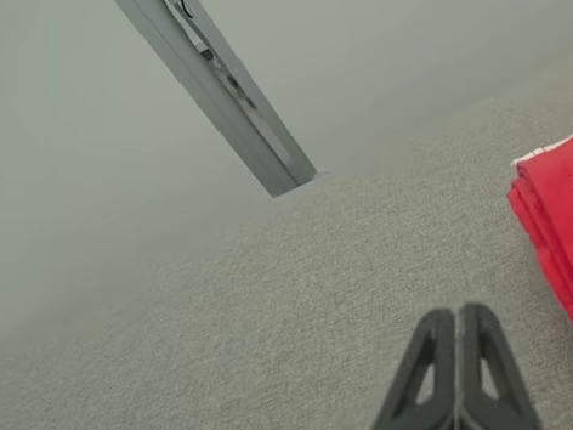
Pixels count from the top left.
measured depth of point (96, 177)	82.9 cm
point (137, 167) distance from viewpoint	81.4 cm
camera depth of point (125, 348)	41.5 cm
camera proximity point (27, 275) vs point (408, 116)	point (408, 116)
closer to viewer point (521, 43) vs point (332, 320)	point (332, 320)
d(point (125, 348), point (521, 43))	52.0 cm
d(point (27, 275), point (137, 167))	25.3 cm
